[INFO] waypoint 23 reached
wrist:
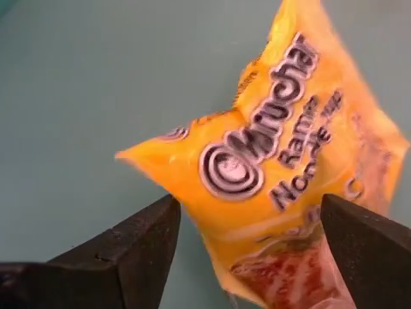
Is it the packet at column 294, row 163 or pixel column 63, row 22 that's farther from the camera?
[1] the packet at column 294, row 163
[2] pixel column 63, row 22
2
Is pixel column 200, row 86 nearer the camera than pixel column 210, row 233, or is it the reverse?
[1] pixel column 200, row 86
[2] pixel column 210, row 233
2
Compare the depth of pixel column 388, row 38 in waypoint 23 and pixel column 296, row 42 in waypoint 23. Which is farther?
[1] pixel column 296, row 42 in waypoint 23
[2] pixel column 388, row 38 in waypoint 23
2
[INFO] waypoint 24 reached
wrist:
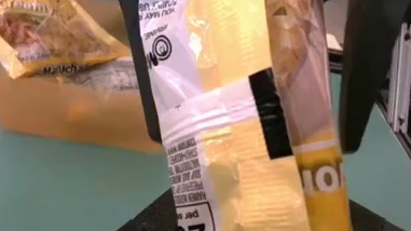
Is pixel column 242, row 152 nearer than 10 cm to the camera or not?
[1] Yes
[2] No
1
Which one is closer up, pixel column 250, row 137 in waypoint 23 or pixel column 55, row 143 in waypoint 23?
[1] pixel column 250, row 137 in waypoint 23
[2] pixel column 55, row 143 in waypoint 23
1
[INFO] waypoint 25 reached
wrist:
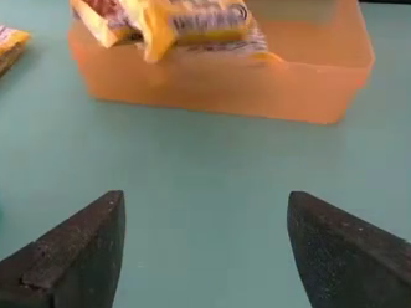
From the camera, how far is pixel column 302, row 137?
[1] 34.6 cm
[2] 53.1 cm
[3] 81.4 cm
1
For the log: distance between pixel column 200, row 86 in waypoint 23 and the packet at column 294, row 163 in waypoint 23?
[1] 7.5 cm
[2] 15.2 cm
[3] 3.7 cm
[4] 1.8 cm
1
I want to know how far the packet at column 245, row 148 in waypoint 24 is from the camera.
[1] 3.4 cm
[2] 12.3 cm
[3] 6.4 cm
3
